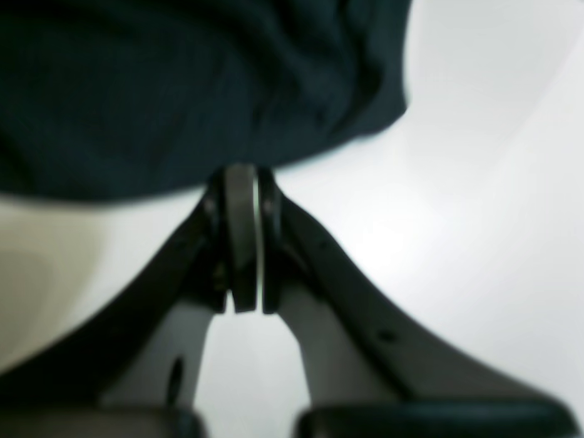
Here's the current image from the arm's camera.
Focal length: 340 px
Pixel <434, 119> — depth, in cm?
around 24.3 centimetres

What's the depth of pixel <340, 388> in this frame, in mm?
around 67 millimetres

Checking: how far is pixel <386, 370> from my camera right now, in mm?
around 52 millimetres

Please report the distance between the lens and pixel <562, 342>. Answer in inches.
around 10.1 inches

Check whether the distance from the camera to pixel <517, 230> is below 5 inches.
no

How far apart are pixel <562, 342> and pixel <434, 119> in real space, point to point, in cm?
around 17.7 centimetres

